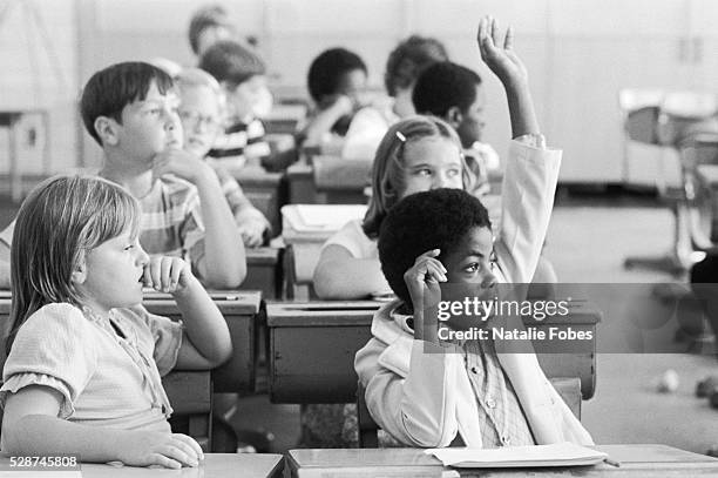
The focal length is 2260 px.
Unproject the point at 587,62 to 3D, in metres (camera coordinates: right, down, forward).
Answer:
(1.73, -1.33, 17.14)

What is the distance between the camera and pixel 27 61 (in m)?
16.2

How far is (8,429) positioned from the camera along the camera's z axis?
118 inches

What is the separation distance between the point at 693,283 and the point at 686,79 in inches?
328

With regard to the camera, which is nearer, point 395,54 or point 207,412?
point 207,412

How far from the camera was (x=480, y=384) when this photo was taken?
11.7 feet

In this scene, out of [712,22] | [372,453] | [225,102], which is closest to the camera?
[372,453]

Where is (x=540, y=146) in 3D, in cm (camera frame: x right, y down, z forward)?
(32, -16, 398)

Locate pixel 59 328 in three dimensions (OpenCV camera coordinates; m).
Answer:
(-0.42, 0.12, 3.16)

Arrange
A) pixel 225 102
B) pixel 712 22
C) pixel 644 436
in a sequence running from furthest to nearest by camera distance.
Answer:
pixel 712 22 → pixel 225 102 → pixel 644 436

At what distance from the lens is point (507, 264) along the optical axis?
395 cm

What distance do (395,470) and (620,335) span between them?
19.6 feet

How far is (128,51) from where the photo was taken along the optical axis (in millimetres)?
17248

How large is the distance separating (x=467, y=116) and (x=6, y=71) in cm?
959

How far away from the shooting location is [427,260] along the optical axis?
3.28 m

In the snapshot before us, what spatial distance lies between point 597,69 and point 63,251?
1410 cm

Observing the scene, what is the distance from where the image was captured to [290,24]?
56.8ft

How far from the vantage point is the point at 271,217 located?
308 inches

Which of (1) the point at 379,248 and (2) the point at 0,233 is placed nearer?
(1) the point at 379,248

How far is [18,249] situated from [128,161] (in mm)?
1800

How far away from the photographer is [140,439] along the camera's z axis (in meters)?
2.91

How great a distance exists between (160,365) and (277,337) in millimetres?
274

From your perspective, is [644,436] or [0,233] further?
[644,436]
